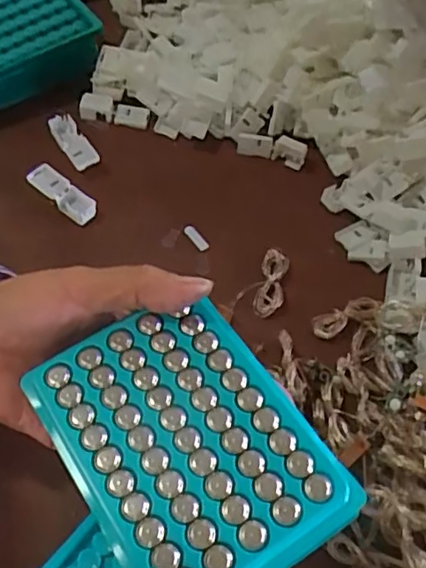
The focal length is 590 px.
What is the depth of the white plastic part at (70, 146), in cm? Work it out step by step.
Endpoints: (53, 116), (91, 167)
True span ≈ 5.0 cm
Apparent span = √((91 - 53)² + (167 - 116)²) = 64 px
Distance from the camera = focal length · true span / apparent span = 590 · 5.0 / 64 = 46.1 cm
